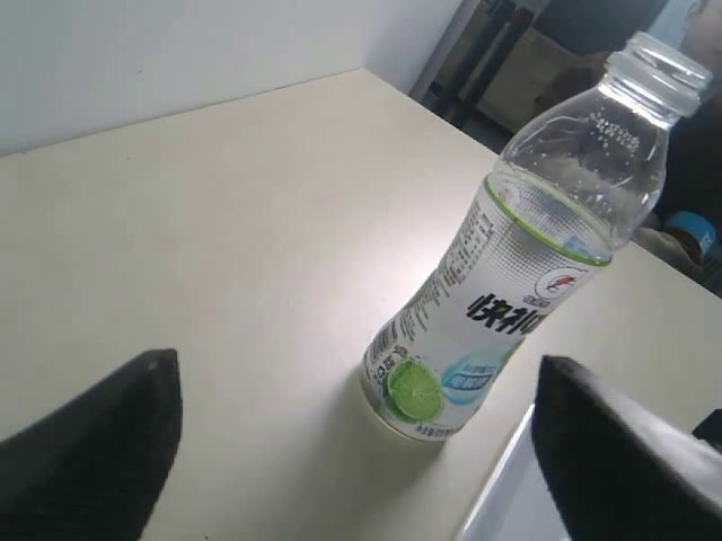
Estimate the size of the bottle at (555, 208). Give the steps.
Real size ≈ 22.1 cm
Edge pixels: (389, 425), (676, 51)
Size in pixels = √((676 - 389)² + (425 - 51)²) = 471 px
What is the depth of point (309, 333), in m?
0.333
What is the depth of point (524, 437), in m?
0.346
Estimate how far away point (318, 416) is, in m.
0.287
